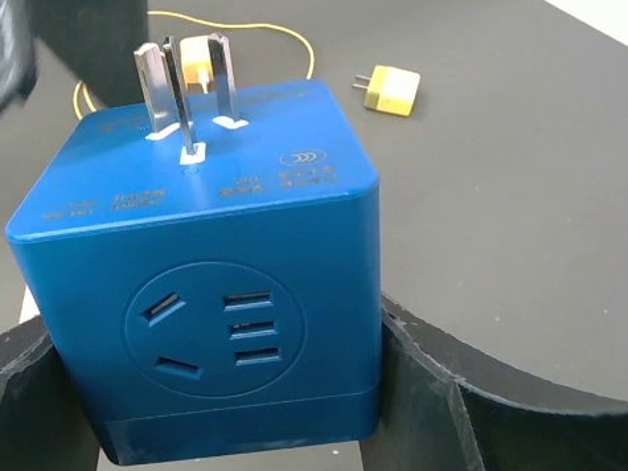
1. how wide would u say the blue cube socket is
The blue cube socket measures 55 millimetres across.
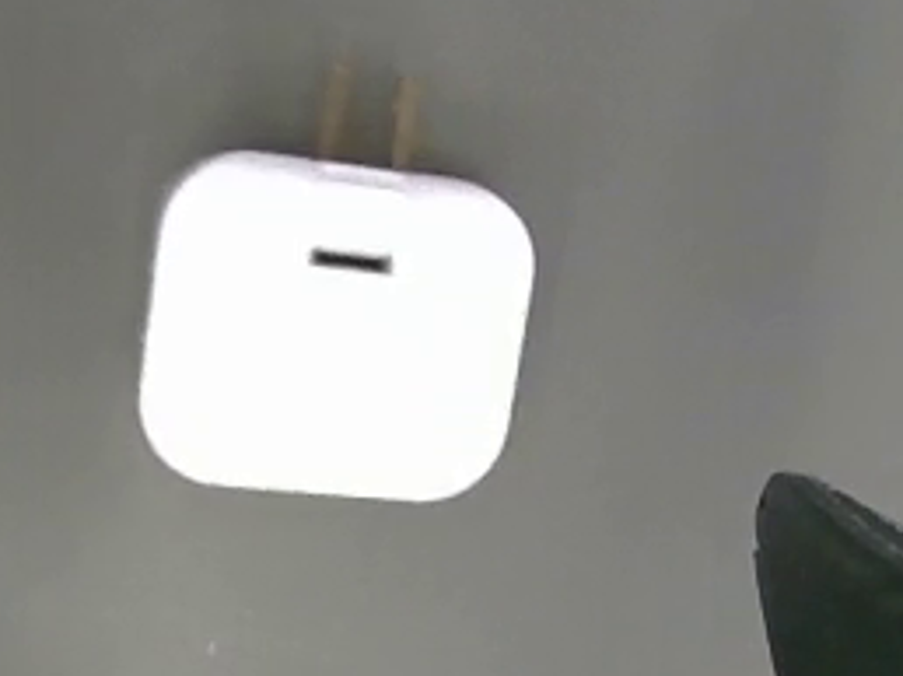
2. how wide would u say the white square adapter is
The white square adapter measures 65 millimetres across.
